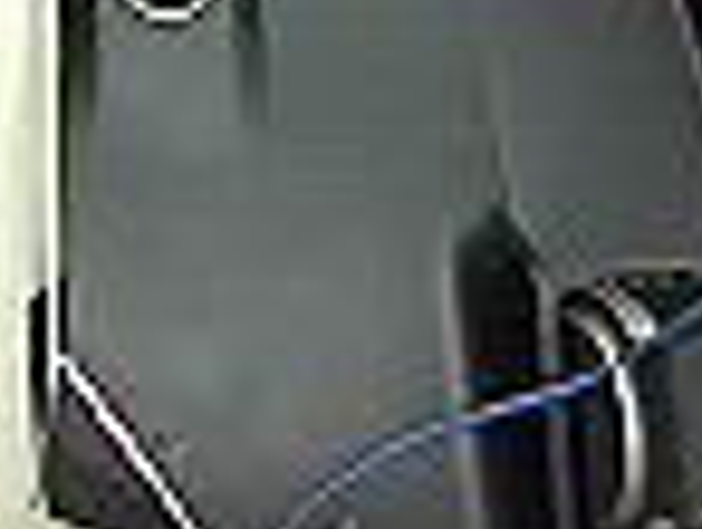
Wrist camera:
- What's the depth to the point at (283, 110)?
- It's about 46.4 cm away.
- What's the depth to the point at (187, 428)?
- It's about 42.5 cm away.
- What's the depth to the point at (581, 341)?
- It's about 40.5 cm away.
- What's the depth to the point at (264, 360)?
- It's about 43.7 cm away.
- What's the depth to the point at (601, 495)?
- It's about 39.2 cm away.
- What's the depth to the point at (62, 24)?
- It's about 44.9 cm away.
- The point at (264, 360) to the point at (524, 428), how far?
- Somewhere around 13.2 cm.
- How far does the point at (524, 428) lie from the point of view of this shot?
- 43.5 cm from the camera.
